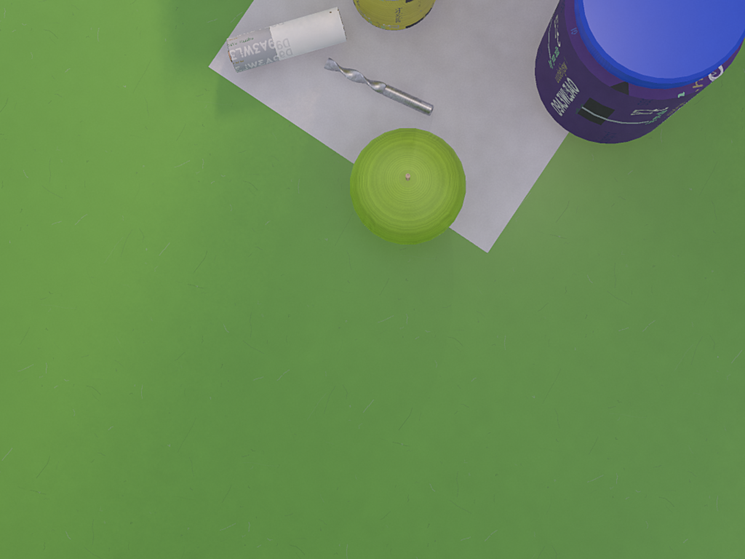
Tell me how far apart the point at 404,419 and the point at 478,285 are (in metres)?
0.093

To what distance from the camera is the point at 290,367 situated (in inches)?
24.67

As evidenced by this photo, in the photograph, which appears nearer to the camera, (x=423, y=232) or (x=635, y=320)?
(x=423, y=232)

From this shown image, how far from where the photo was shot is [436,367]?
0.624m

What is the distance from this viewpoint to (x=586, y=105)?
554 millimetres

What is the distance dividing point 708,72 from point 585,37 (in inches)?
2.36

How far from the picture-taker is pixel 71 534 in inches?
24.64

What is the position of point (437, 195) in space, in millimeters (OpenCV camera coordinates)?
(36, -46, 571)

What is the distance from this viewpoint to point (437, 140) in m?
0.582

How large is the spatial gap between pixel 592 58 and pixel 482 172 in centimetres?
14.0

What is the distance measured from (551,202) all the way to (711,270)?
10.4 centimetres

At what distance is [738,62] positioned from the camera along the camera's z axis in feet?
2.057

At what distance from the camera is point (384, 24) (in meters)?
0.620

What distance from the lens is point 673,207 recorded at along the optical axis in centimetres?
62.4

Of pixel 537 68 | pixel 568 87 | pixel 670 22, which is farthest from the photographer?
pixel 537 68

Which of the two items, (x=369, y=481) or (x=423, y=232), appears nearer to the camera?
(x=423, y=232)

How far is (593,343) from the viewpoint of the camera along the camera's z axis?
0.621 metres

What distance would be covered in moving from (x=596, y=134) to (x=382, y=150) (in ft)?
0.419

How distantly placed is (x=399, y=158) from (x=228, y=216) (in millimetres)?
125

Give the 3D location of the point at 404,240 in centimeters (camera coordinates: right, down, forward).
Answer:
(1.8, -2.2, 58.8)

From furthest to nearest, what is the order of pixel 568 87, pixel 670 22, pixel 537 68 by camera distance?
pixel 537 68
pixel 568 87
pixel 670 22

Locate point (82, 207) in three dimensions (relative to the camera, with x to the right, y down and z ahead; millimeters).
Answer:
(-179, -45, 636)

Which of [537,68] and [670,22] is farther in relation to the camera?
[537,68]
